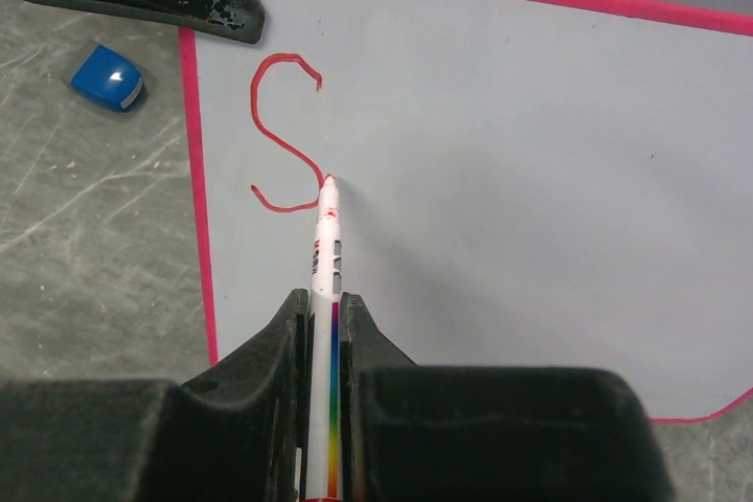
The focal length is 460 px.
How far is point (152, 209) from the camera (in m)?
0.38
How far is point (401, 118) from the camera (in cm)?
19.4
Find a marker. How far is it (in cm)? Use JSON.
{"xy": [322, 386], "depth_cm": 11.5}
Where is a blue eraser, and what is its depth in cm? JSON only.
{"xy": [100, 73], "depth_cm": 37.1}
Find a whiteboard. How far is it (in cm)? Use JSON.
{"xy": [544, 138], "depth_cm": 20.2}
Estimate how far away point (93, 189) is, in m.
0.37
